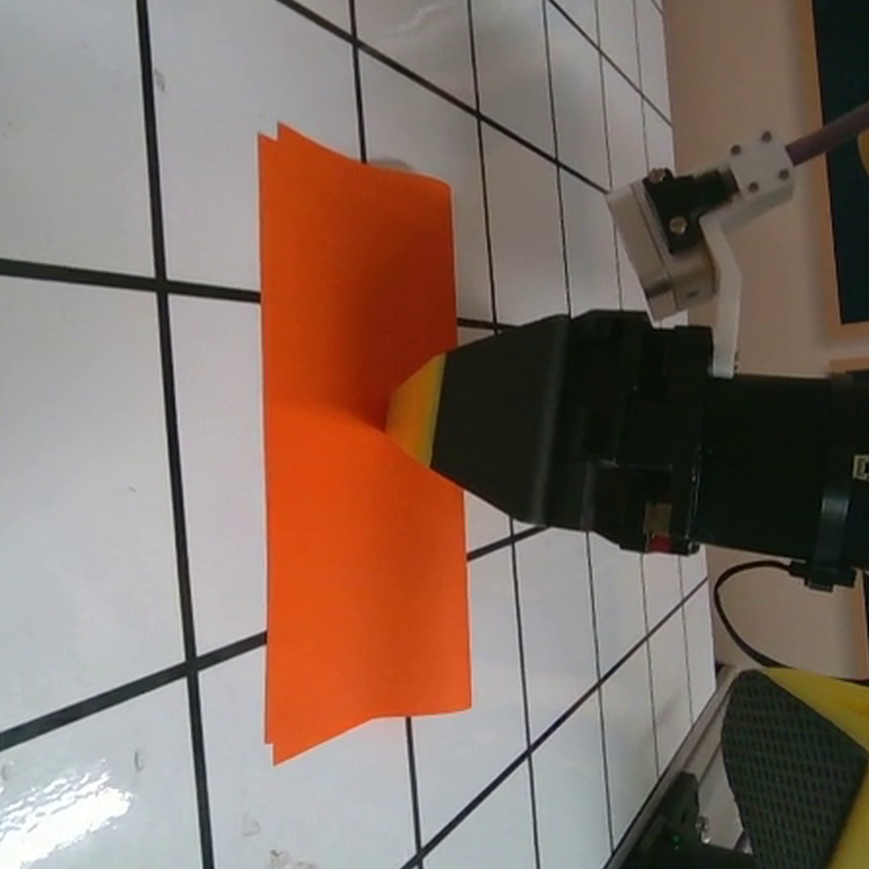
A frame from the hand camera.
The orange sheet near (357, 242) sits 20.6 cm from the gripper's fingertips.
